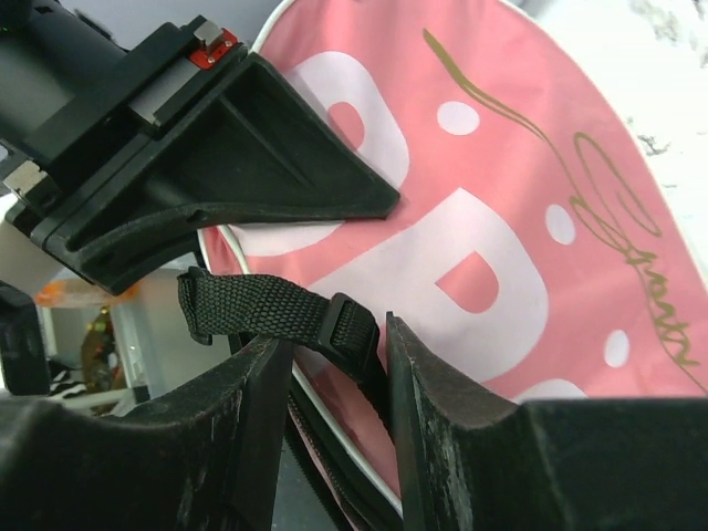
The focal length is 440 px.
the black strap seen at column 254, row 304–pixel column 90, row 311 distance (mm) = 2212
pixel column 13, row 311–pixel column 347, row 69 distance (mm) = 159
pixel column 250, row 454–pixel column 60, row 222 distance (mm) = 95
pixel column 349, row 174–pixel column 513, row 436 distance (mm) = 150
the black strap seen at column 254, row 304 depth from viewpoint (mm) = 135
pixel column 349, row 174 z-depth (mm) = 177
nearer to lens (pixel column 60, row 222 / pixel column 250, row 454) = pixel column 250, row 454
